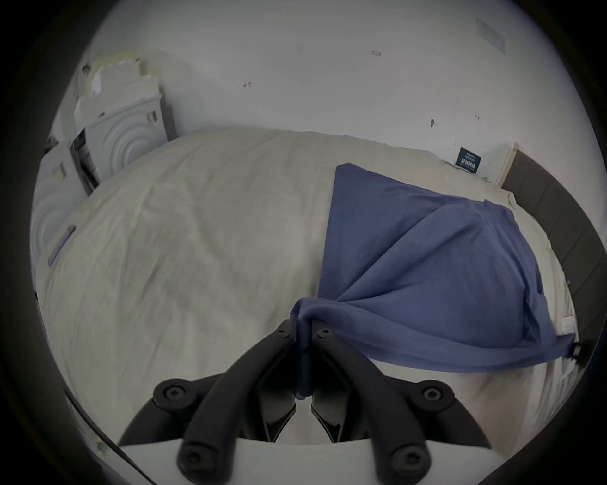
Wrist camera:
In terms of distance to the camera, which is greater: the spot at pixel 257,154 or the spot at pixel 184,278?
The spot at pixel 257,154

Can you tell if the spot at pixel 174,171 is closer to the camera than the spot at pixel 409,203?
No

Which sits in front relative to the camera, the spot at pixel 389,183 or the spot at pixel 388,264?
The spot at pixel 388,264

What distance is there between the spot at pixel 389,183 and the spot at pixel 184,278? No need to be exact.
16 inches

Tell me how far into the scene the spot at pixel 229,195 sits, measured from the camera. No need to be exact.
12 inches

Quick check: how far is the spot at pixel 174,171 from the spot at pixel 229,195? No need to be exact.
11 inches

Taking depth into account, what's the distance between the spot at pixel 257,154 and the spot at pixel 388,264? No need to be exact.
18 inches

